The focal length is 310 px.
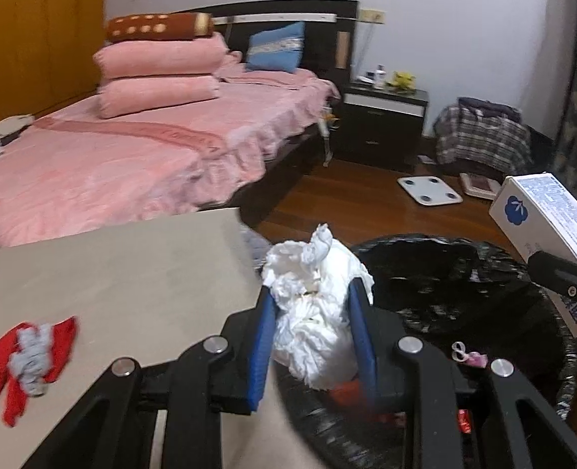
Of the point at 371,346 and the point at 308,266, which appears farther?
the point at 308,266

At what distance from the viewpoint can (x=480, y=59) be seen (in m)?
1.437

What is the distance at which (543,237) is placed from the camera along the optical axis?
0.411 ft

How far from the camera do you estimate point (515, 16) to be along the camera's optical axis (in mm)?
1162

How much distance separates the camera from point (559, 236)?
11.5cm

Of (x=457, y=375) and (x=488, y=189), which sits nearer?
(x=457, y=375)

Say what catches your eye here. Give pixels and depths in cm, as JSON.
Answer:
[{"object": "black trash bag", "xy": [461, 286], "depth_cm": 38.0}, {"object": "beige desk", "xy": [109, 276], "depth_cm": 36.9}, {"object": "box", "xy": [561, 225], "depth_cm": 11.9}, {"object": "dark nightstand", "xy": [383, 120], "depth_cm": 161.3}, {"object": "white bathroom scale", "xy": [429, 190], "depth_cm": 155.1}, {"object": "pink cover", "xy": [109, 155], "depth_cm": 82.8}]

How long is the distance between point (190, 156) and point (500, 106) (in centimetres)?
174.2

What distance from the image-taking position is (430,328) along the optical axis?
0.413m

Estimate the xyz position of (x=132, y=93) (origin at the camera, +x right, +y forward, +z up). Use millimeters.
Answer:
(-710, 1146, 611)

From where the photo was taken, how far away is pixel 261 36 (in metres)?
1.800

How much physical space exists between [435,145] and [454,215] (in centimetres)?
64.6

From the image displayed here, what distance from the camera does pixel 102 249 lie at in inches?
16.23

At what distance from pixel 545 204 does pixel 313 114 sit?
5.142 ft

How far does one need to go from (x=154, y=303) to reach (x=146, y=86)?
120.5 cm

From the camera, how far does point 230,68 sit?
189.9 centimetres

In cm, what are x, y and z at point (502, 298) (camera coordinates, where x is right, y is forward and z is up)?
(28.0, 33.0, -9.0)

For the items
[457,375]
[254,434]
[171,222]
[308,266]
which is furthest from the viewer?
[171,222]
